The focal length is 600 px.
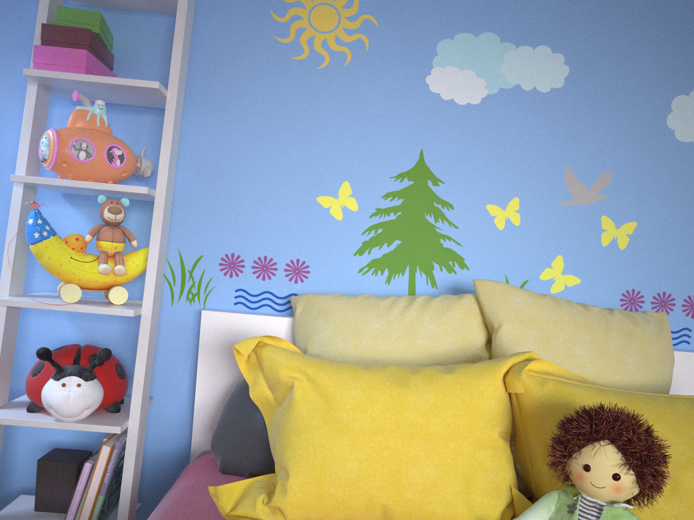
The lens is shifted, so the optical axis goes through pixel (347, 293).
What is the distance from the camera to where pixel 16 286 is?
5.12 ft

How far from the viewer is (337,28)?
1752 mm

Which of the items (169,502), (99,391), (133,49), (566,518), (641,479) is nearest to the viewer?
(641,479)

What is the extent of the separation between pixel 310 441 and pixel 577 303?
2.87 ft

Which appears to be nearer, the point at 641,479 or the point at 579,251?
the point at 641,479

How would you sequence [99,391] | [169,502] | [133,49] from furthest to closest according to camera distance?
[133,49] > [99,391] > [169,502]

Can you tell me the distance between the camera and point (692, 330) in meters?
1.84

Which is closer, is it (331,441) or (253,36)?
(331,441)

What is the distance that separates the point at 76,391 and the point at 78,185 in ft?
1.66

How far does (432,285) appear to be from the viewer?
1.81 meters

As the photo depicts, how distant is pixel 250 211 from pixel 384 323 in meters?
0.56

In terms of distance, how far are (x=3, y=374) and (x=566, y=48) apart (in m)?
1.81

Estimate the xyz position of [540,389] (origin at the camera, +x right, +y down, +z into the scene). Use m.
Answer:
(0.40, 0.20, 1.23)

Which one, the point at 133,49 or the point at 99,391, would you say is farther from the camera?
the point at 133,49

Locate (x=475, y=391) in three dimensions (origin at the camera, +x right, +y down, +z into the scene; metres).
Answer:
(0.26, 0.20, 1.19)

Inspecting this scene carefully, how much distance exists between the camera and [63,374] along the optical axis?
1.43 m

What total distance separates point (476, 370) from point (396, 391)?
0.59 ft

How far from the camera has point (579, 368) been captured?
1438mm

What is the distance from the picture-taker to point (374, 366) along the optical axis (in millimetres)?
1259

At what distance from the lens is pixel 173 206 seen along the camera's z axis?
5.79ft

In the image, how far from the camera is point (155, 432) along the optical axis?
180 cm

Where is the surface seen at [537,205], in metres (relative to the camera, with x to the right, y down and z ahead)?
(0.57, -0.26, 1.80)

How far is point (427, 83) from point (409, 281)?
1.92 feet
